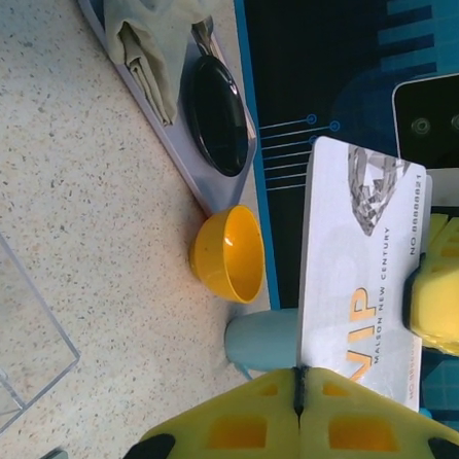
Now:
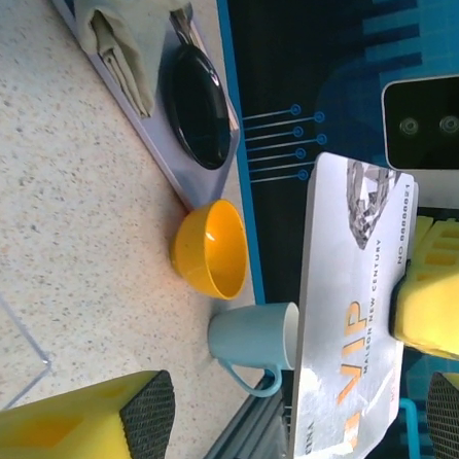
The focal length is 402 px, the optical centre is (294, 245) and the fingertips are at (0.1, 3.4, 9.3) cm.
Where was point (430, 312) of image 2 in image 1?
[446, 303]
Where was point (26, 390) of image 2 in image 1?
[52, 384]
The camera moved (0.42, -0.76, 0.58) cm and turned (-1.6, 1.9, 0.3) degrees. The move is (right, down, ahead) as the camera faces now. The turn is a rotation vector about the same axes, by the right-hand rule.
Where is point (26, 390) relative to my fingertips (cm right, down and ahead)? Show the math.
Same point in image 1: (52, 384)
Lens distortion: small, but the shift is too small to rely on once the turn is undone
Depth ≈ 21.9 cm
Right of the camera ≈ -14.8 cm
Down from the camera ≈ 8.0 cm
Offset = (right, down, depth) − fingertips = (-14.8, 8.0, 21.9) − (0.1, 3.4, 9.3) = (-14.9, 4.6, 12.6) cm
Would closing now pinch that exact spot? no
